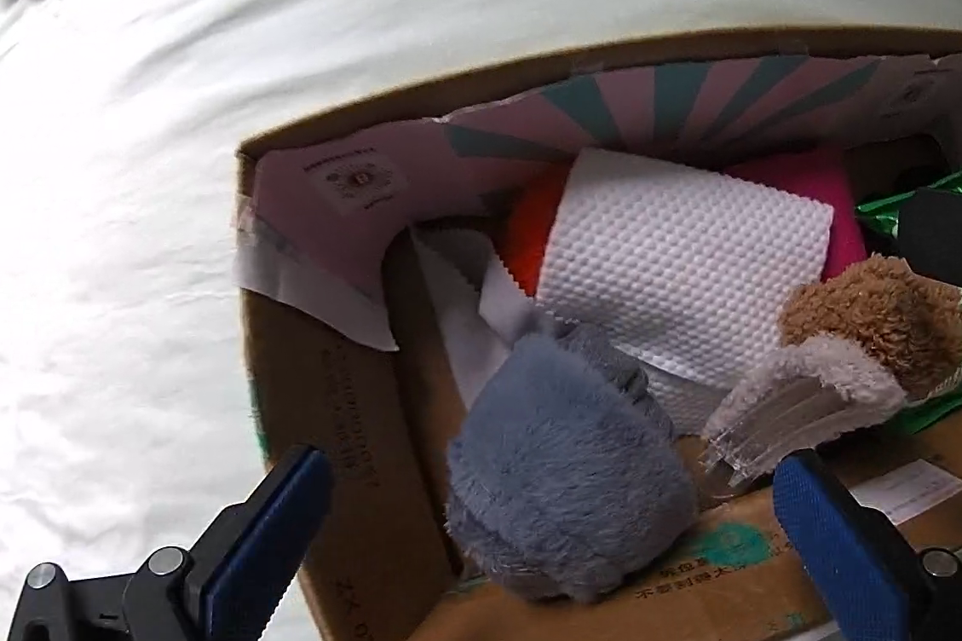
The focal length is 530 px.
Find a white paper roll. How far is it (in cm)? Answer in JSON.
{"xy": [683, 258], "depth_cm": 16.1}
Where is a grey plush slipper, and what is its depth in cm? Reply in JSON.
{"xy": [564, 505], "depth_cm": 12.9}
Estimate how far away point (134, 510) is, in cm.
21.6
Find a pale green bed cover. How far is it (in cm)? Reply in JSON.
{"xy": [129, 207], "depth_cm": 23.8}
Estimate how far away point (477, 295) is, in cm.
21.0
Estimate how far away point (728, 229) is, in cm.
16.0
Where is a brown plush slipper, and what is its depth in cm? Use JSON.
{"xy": [871, 326], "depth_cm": 13.1}
